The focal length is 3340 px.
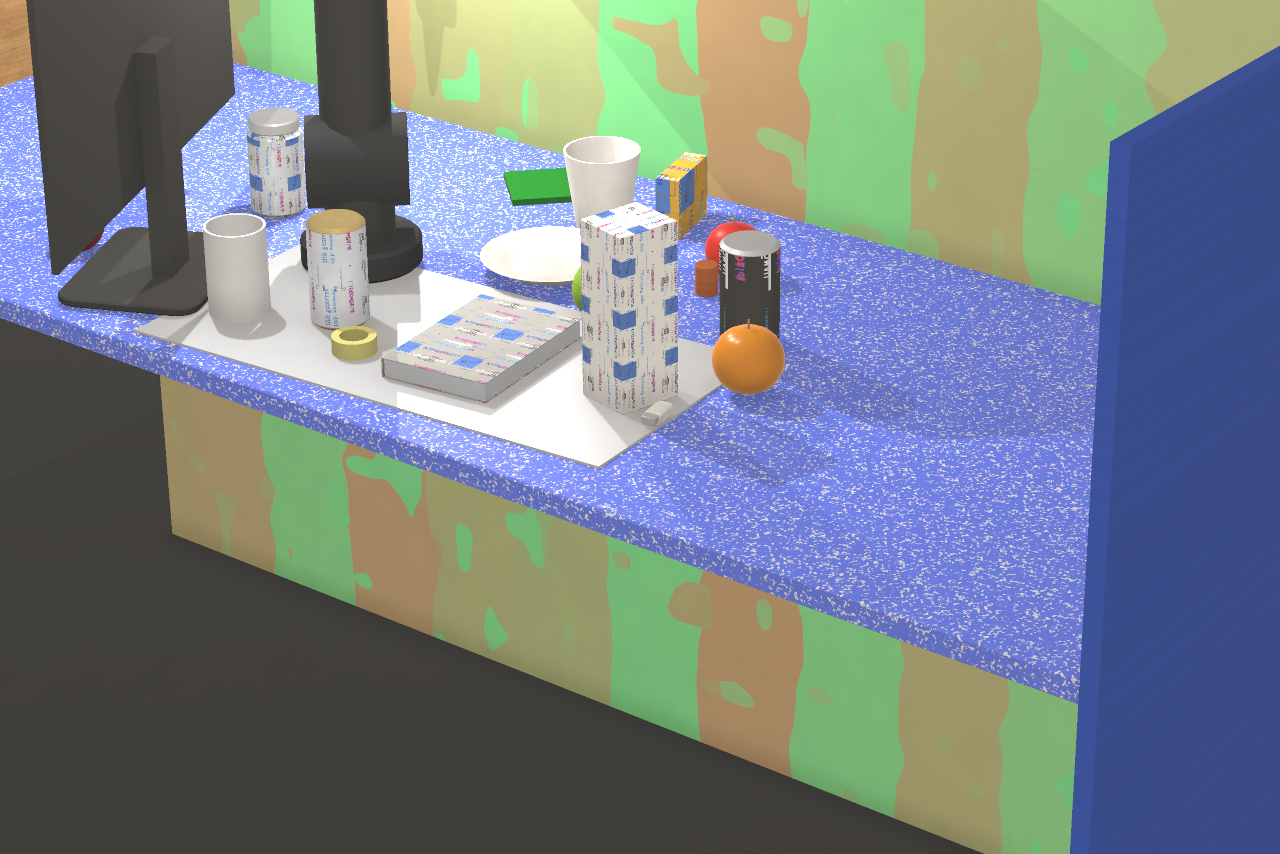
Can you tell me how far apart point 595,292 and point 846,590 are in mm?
495

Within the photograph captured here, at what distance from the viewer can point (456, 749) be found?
440.2cm

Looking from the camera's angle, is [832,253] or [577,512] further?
[832,253]

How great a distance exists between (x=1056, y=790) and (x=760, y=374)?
827 millimetres

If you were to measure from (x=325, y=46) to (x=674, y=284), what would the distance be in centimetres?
55.2

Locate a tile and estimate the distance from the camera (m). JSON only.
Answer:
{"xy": [538, 186], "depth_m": 4.074}

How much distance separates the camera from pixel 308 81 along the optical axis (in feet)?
14.534

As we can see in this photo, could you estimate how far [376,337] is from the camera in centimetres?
365.0

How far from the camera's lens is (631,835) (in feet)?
13.821

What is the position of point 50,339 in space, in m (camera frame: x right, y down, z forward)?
(-0.985, -0.146, 5.586)

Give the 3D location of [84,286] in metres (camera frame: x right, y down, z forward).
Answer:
(-0.632, -0.160, 3.800)

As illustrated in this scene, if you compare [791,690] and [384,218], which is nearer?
[384,218]

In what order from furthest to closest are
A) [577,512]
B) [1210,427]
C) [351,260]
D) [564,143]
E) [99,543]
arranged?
[99,543] → [564,143] → [351,260] → [577,512] → [1210,427]

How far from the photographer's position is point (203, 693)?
453.8 cm

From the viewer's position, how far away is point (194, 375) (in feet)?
11.939

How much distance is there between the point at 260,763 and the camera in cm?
437.5

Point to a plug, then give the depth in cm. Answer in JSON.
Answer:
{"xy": [657, 413], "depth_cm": 347.9}

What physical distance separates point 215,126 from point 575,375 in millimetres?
902

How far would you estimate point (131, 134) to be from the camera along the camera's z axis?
3725 mm
